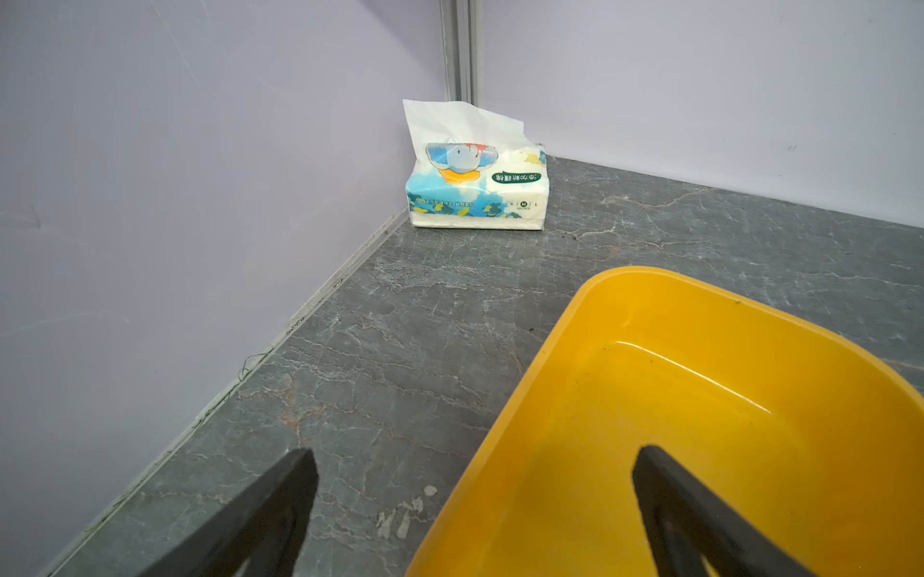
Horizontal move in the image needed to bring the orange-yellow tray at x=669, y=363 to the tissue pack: left.
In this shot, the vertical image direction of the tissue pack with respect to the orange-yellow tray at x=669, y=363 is up.
